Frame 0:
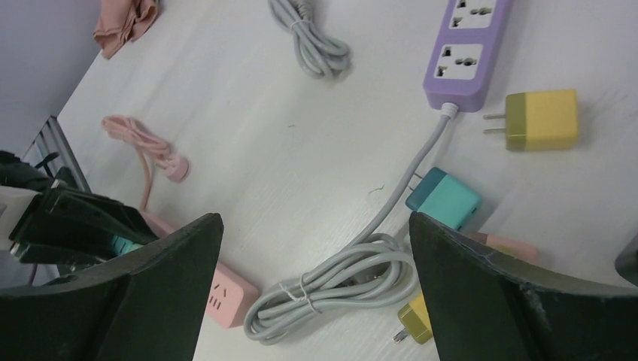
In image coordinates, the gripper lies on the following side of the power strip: left.
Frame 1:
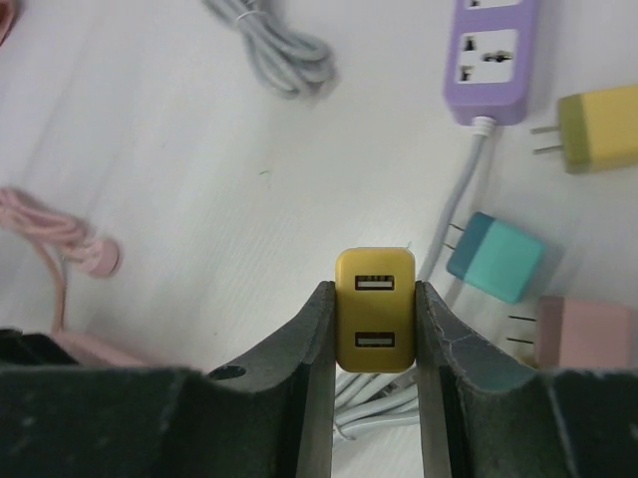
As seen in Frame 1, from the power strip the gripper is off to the left.
